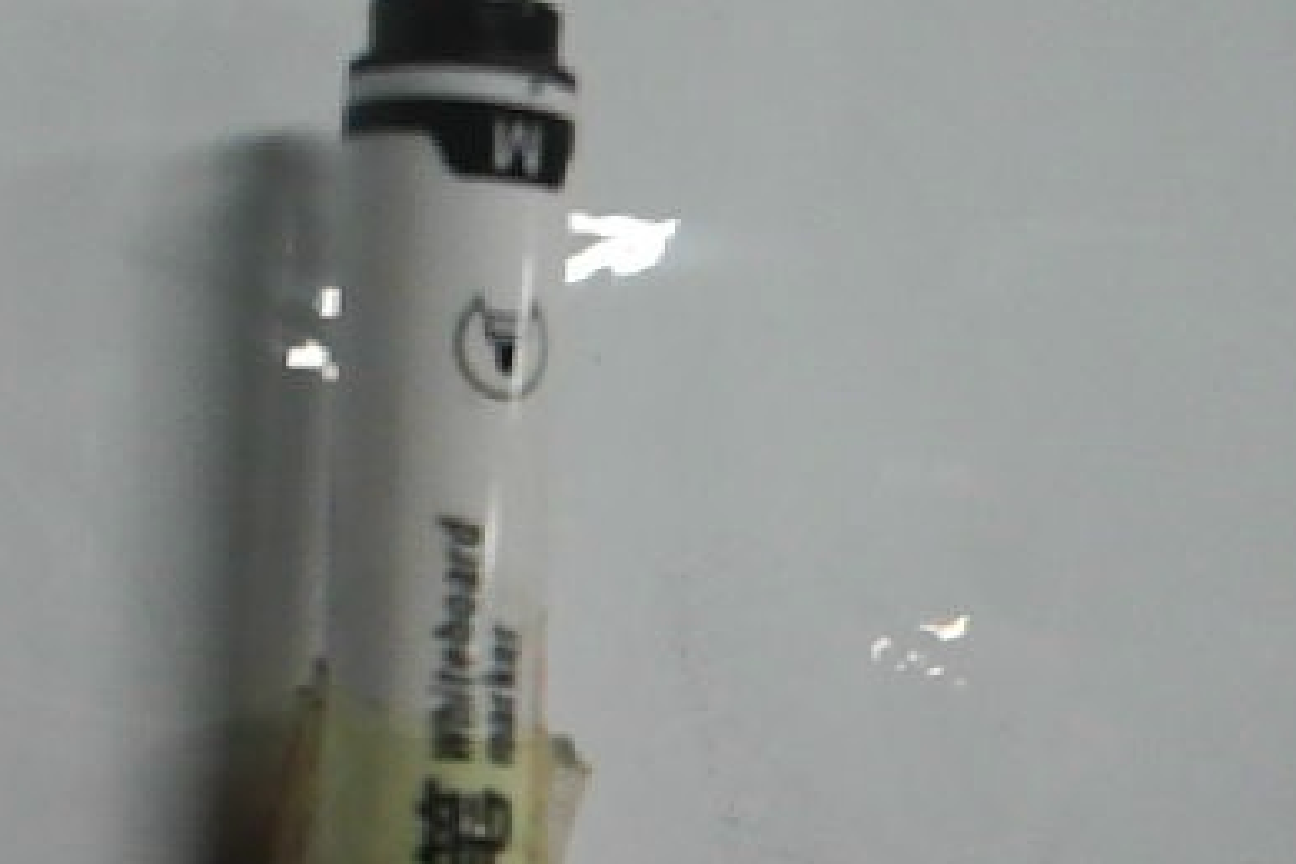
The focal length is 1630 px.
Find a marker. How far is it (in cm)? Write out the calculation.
Pixel: (463, 94)
Edge pixels: (328, 743), (548, 751)
Size in pixels = sqrt((548 - 328)**2 + (751 - 743)**2) = 220 px
Real size ~ 1.3 cm
Distance from the camera = focal length * real size / size in pixels = 1630 * 1.3 / 220 = 9.6 cm
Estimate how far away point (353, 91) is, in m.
0.10
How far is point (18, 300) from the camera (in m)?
0.10
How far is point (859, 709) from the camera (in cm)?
16.8
